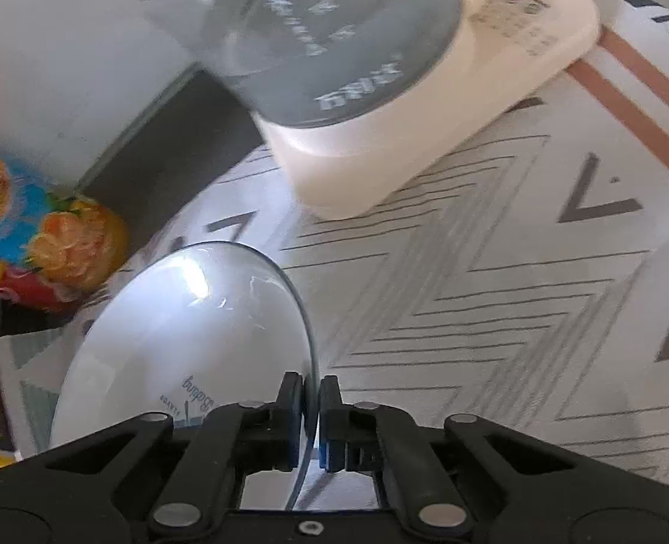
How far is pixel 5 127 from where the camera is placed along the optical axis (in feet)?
1.000

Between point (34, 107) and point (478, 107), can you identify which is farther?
point (34, 107)

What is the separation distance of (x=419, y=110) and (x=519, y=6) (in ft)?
0.351

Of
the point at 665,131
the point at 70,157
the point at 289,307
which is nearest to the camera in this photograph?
the point at 289,307

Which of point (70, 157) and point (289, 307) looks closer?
point (289, 307)

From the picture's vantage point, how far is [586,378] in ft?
0.571

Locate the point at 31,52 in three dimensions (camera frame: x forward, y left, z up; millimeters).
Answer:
(271, 241, 179)

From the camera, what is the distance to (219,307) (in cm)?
18.9

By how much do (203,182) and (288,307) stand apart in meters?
0.217

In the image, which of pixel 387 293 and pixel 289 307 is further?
pixel 387 293

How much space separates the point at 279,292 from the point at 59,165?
325 millimetres

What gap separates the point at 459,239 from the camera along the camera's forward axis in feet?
0.746

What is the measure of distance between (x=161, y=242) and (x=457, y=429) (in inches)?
12.40

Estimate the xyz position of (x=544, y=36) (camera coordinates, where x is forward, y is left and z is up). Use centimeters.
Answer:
(21.5, -12.2, 13.5)

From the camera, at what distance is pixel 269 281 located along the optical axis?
174 mm

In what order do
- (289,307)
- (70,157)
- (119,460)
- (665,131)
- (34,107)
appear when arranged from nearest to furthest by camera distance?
(119,460) < (289,307) < (665,131) < (34,107) < (70,157)

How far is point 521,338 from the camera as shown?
196mm

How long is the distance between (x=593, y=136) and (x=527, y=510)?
0.219 m

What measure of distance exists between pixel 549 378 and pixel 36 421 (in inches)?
15.78

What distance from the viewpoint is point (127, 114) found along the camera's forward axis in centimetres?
36.1

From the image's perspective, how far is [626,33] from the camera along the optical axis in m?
0.211

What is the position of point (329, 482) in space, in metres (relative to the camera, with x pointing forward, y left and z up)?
(0.216, 0.002, -0.109)

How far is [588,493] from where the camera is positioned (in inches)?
2.22
